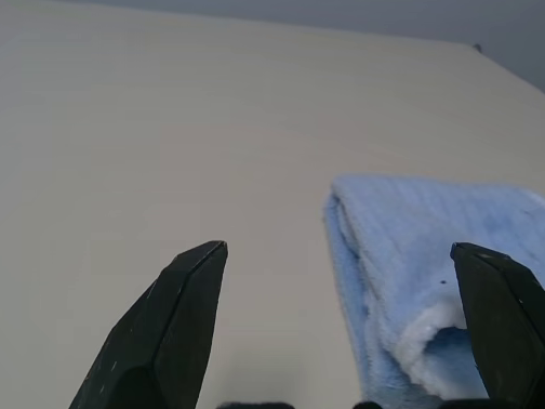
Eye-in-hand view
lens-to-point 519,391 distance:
8.0 centimetres.
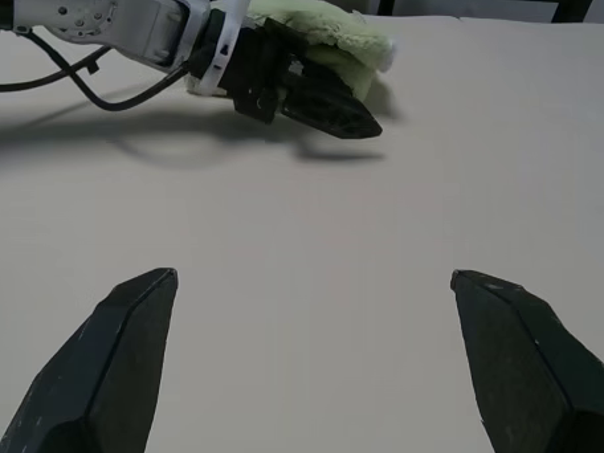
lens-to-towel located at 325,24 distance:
42.8 centimetres.
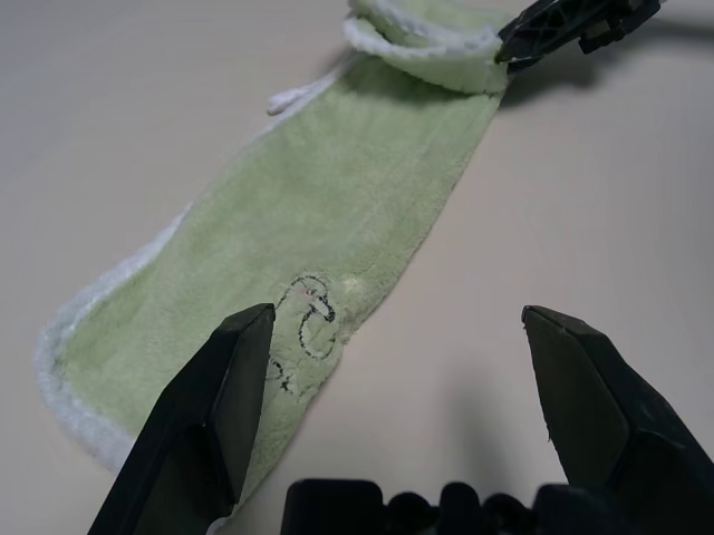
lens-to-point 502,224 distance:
21.3 centimetres.
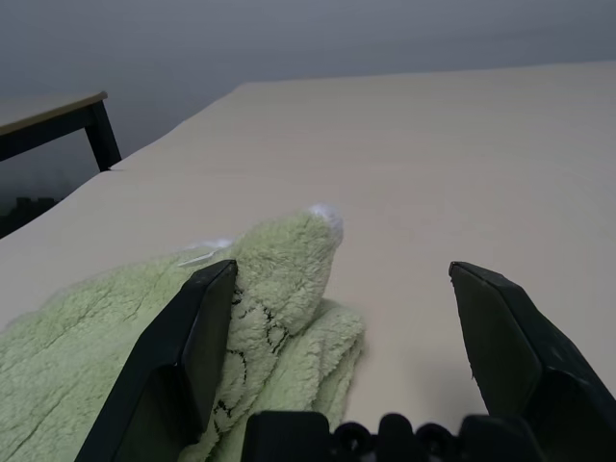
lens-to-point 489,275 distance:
10.3 centimetres.
